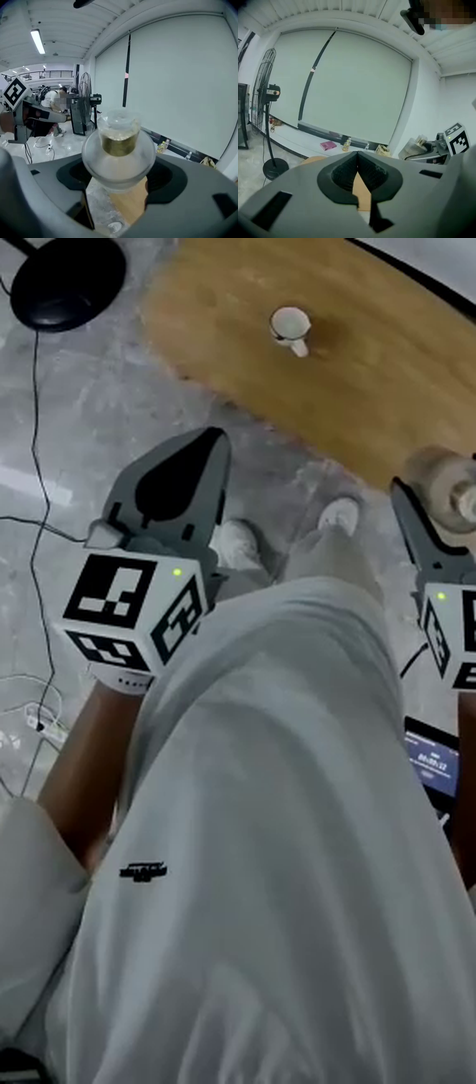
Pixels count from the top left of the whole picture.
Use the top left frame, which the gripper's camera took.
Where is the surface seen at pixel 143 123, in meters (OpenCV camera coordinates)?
(0.415, 0.075, 1.161)

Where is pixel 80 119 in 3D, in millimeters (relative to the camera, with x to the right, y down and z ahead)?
(-1030, 19, 1731)

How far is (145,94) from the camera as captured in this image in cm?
103.3

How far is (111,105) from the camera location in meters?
1.78

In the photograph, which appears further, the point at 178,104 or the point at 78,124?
the point at 78,124

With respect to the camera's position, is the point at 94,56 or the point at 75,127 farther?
the point at 94,56

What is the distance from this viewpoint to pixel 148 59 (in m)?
0.85

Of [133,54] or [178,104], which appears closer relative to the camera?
[178,104]

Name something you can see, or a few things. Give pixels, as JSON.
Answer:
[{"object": "small container", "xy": [118, 151]}]

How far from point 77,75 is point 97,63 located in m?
4.29

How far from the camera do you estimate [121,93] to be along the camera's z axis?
4.654 feet

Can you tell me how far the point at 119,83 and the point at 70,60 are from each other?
10.334ft

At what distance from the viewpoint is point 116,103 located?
1.62 meters

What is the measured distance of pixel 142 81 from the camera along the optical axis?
102.8 centimetres

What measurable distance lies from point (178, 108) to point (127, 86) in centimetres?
94.4

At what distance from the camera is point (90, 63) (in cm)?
211.8

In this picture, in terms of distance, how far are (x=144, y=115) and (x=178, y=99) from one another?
1.793ft

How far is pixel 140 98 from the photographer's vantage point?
1.12 meters
